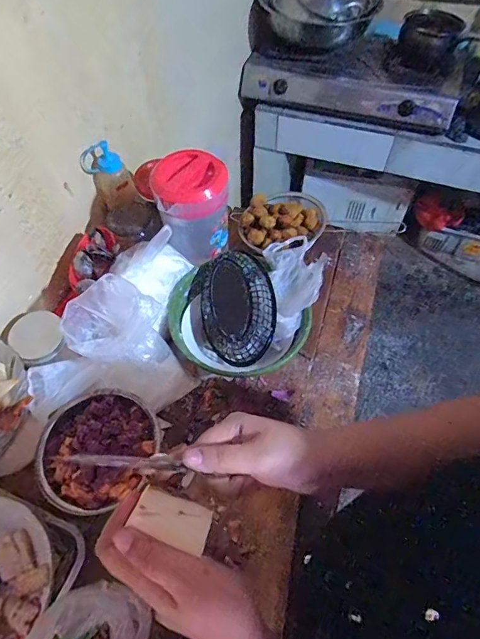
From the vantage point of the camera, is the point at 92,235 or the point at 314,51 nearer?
the point at 92,235

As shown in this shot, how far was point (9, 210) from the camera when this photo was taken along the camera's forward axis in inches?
24.90

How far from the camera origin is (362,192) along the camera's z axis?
169.5 cm

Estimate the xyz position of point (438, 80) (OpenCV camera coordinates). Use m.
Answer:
(0.675, -0.815, 1.380)

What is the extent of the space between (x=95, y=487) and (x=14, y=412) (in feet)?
0.536

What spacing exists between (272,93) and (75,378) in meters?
1.231

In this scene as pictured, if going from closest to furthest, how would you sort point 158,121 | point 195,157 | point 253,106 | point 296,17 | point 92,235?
point 195,157 < point 92,235 < point 158,121 < point 296,17 < point 253,106

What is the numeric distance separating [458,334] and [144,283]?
1.457 meters

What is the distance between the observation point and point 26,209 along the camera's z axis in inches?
25.87

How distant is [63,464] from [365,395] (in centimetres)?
114.7

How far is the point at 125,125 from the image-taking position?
854 millimetres

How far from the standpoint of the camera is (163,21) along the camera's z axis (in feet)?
4.596

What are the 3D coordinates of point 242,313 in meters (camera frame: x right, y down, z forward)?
(0.004, -0.010, 0.659)

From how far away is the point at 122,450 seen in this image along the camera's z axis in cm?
57.6

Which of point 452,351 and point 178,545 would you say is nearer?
point 178,545

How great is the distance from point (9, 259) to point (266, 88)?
1139mm

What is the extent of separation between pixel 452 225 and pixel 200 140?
109.1 cm

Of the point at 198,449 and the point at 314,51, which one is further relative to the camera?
the point at 314,51

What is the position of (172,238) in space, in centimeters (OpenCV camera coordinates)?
(-12.5, -14.9, 74.7)

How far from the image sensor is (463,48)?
1315 millimetres

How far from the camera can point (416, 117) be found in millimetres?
1341

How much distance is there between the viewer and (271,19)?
52.80 inches

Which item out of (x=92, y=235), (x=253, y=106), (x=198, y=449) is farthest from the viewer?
(x=253, y=106)
